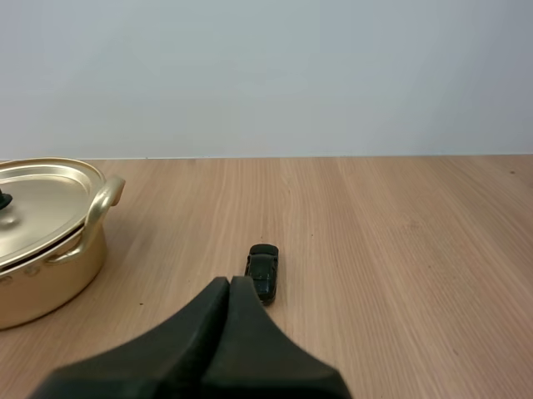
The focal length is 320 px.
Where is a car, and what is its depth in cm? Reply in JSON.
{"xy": [264, 271], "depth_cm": 26.9}
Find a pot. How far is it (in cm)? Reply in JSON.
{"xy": [46, 250], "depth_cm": 22.6}
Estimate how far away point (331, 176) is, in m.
0.437
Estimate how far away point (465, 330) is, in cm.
24.4
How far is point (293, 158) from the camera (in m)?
0.480
